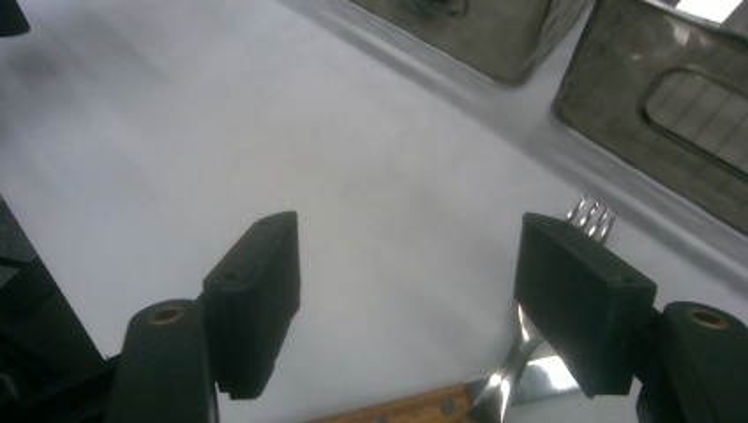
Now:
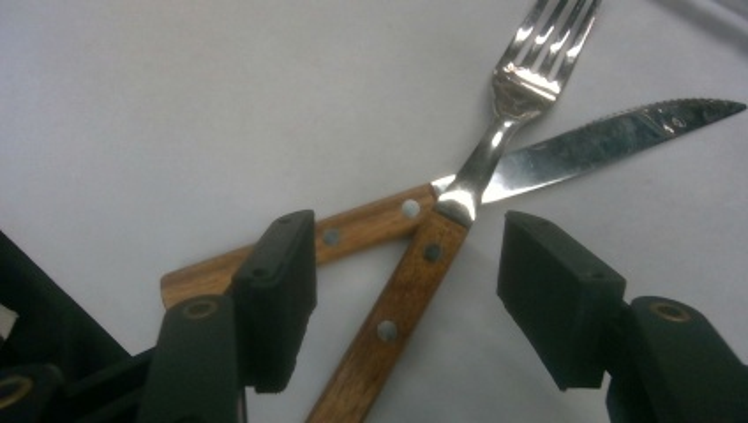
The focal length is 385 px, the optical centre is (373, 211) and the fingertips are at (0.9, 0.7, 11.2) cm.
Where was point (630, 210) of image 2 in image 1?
out of view
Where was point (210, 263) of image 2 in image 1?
out of view
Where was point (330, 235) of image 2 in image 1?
[381, 421]
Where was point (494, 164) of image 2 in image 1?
[520, 371]
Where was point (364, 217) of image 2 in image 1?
[408, 410]
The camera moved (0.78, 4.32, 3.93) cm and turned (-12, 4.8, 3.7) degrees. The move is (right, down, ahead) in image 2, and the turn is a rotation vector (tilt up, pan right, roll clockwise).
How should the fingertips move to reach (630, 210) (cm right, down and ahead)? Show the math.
Match in image 1: out of view, so can't triangulate
Estimated depth: about 12.9 cm
Right of the camera = (x - centre x) * depth / focal length = (630 - 373) * 12.9 / 385 = 8.6 cm
Down from the camera = (y - centre y) * depth / focal length = (210 - 211) * 12.9 / 385 = 0.0 cm
Offset = (right, down, depth) - fingertips = (8.6, 0.0, 12.9) - (0.9, 0.7, 11.2) = (7.7, -0.7, 1.7) cm
If I closed now, would that point be between the fingertips? no
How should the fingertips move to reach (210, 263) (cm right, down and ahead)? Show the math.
Match in image 1: out of view, so can't triangulate
Estimated depth: about 13.1 cm
Right of the camera = (x - centre x) * depth / focal length = (210 - 373) * 13.1 / 385 = -5.5 cm
Down from the camera = (y - centre y) * depth / focal length = (263 - 211) * 13.1 / 385 = 1.8 cm
Offset = (right, down, depth) - fingertips = (-5.5, 1.8, 13.1) - (0.9, 0.7, 11.2) = (-6.4, 1.1, 1.9) cm
If I closed now, would that point be between the fingertips? no
